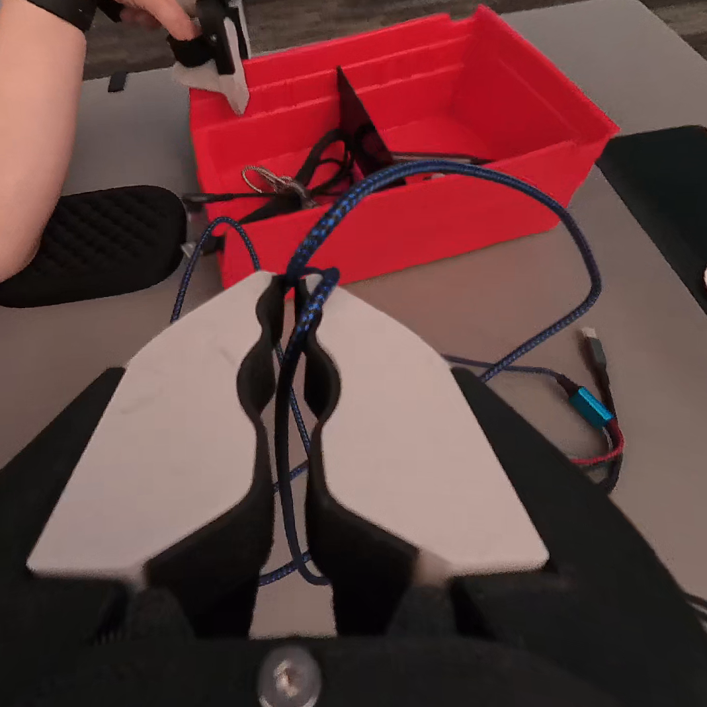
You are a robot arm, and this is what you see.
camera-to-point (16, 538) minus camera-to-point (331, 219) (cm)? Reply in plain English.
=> My estimate is -5.8 cm.
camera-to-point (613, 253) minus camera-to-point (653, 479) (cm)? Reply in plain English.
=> My estimate is 9.8 cm.
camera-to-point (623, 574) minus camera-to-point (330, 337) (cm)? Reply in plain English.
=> My estimate is -3.5 cm.
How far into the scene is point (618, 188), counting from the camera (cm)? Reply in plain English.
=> 49.5 cm or so.
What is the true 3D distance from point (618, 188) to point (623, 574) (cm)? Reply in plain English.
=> Somewhere around 50.4 cm.
